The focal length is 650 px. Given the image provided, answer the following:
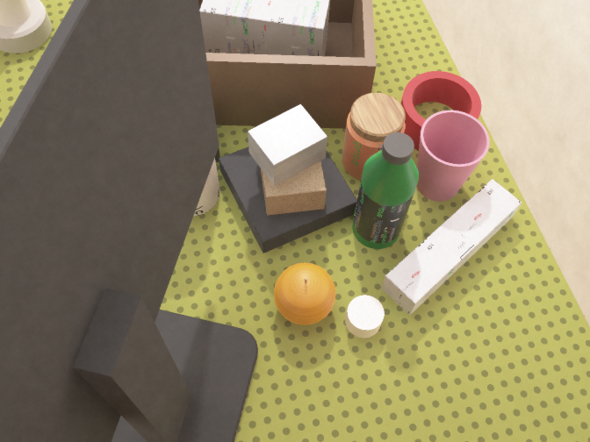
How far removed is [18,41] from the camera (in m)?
0.878

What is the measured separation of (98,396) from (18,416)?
0.121 metres

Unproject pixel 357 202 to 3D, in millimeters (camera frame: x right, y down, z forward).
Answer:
(70, -21, 721)

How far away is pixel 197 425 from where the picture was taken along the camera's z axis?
655 mm

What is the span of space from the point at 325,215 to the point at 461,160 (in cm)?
18.6

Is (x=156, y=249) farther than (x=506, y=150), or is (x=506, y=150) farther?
(x=506, y=150)

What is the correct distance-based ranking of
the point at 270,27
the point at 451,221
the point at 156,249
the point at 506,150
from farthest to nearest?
the point at 506,150 → the point at 270,27 → the point at 451,221 → the point at 156,249

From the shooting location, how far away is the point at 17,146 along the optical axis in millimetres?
295

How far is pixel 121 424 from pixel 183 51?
38.1 centimetres

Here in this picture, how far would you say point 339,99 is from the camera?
0.797 metres

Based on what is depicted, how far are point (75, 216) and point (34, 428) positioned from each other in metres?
0.125

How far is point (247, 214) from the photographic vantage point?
29.72 inches

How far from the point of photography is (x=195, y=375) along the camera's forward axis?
67.9cm

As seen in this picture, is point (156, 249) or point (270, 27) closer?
point (156, 249)

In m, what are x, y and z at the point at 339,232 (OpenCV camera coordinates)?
(0.053, 0.014, 0.775)

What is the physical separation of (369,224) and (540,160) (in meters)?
0.634

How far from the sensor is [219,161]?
2.582 feet

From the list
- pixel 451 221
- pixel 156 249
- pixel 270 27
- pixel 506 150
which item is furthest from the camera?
pixel 506 150

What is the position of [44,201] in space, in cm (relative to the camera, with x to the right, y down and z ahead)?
(-12.6, -1.0, 33.0)

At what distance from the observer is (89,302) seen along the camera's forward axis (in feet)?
1.366

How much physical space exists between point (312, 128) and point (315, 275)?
0.526ft

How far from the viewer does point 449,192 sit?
77.5 cm
